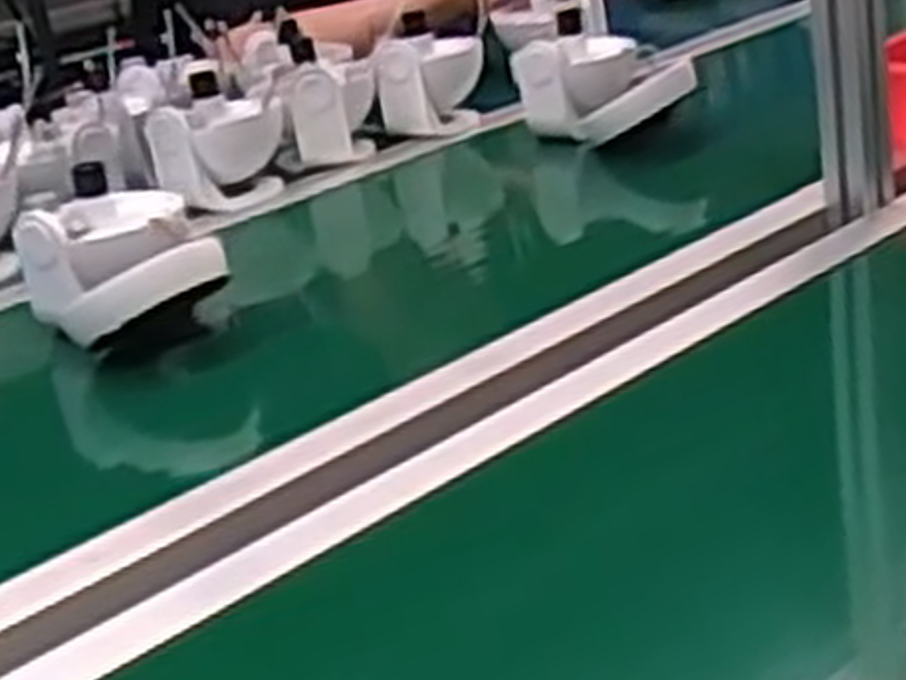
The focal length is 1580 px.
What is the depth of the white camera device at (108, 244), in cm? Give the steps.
Opposite edges: (40, 321), (182, 197)
Real size ≈ 13.3 cm
Apparent size = √((182 - 40)² + (321 - 197)²) = 189 px
Depth = focal length × real size / apparent size = 1580 × 13.3 / 189 = 111.2 cm
